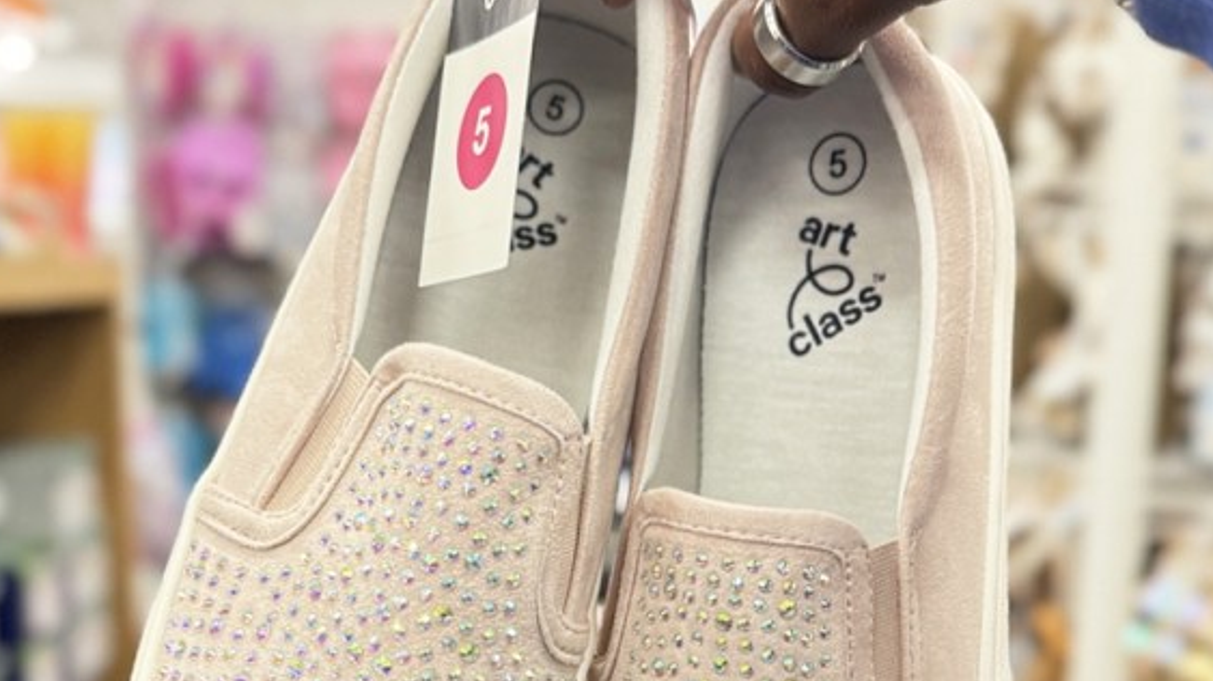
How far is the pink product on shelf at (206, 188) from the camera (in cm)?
327.1
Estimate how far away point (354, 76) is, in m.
3.309
